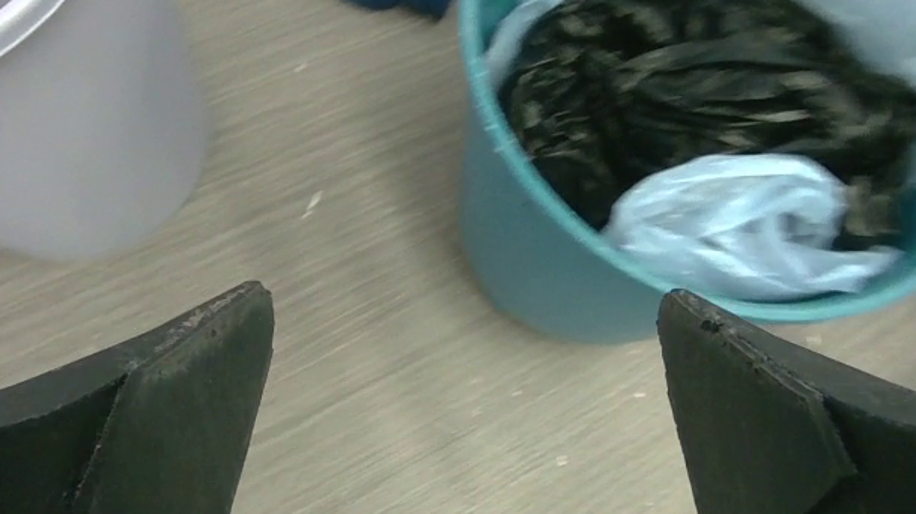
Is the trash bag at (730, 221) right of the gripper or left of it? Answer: right
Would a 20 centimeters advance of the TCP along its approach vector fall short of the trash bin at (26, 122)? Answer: nope
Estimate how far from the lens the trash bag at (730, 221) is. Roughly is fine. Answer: ~26 centimeters
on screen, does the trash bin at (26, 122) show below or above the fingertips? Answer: above
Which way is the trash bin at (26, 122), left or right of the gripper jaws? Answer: left
